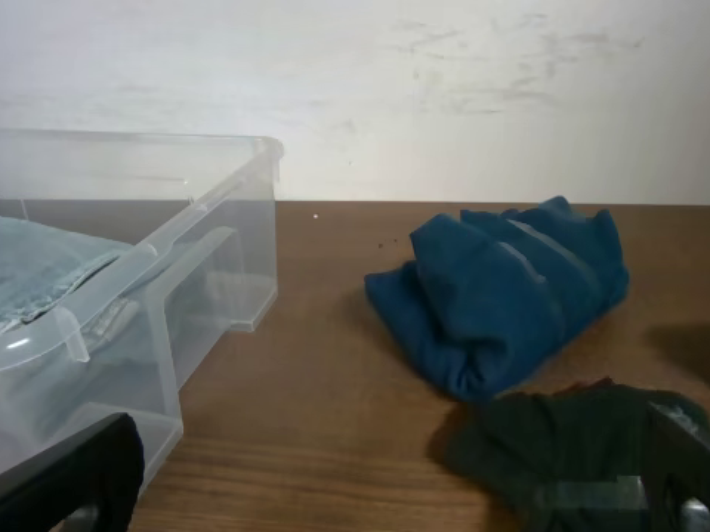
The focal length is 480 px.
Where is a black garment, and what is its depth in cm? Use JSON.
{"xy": [539, 441], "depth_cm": 25.6}
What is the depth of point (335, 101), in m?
0.565
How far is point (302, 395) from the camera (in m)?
0.331
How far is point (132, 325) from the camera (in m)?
0.248
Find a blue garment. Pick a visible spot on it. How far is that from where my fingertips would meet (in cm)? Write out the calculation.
Where the fingertips would meet: pixel (367, 440), depth ≈ 9.5 cm
Blue garment: pixel (515, 274), depth ≈ 30.5 cm
Ahead = object depth - fingertip depth = 30.5 - 9.5 = 21.0 cm
Right of the fingertips ≈ 9.4 cm
Down from the fingertips ≈ -2.8 cm
Total distance = √(ahead² + right² + down²) = √(21.0² + 9.4² + (-2.8)²) = 23.2 cm
